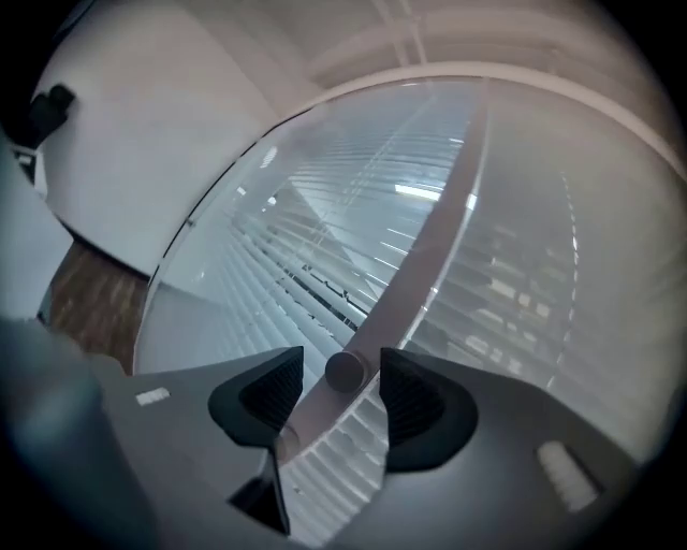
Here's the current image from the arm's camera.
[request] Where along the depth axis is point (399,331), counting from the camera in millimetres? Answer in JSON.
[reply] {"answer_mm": 122}
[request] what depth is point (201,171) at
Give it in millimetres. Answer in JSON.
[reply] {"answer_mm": 1050}
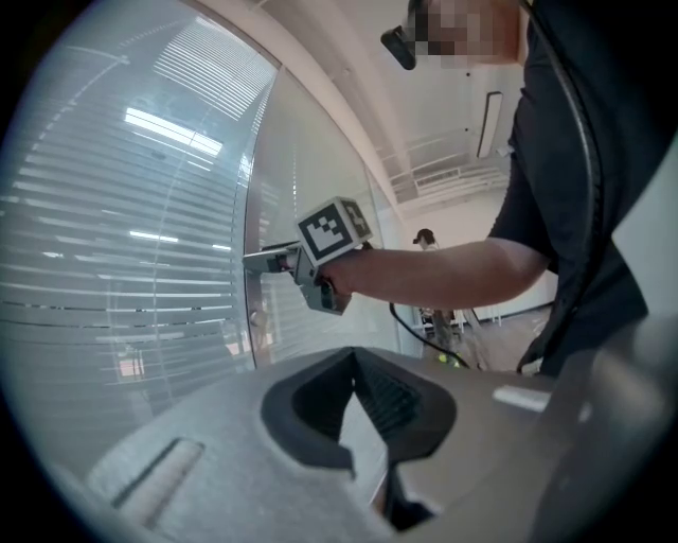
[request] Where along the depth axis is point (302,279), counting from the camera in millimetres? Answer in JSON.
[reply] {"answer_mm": 207}
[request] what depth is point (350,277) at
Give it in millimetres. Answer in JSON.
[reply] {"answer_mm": 209}
